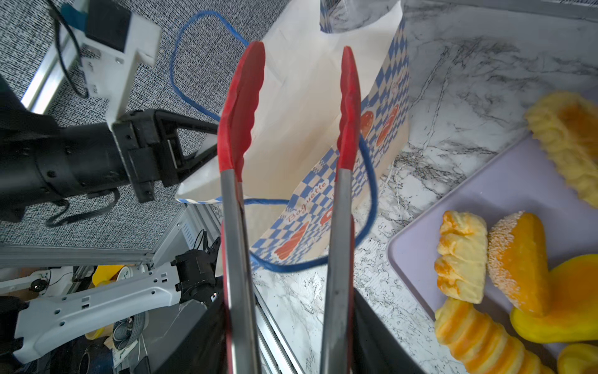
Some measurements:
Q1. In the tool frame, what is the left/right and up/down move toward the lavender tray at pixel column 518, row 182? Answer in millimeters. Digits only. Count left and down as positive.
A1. [-336, 53]

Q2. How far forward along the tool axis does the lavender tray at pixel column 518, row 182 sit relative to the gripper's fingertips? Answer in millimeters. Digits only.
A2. 205

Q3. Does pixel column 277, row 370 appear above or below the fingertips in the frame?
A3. below

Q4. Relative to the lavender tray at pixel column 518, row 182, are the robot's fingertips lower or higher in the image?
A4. lower

